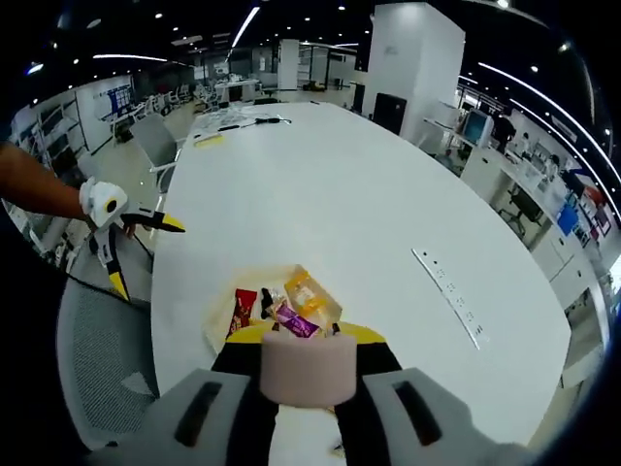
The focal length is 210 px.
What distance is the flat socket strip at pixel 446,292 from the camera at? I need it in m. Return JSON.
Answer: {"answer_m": 0.36}
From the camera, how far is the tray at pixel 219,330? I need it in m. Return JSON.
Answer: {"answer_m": 0.29}
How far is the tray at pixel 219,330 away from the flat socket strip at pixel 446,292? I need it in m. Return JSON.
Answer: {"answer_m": 0.45}
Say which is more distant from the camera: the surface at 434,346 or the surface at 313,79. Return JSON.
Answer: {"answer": "surface at 313,79"}
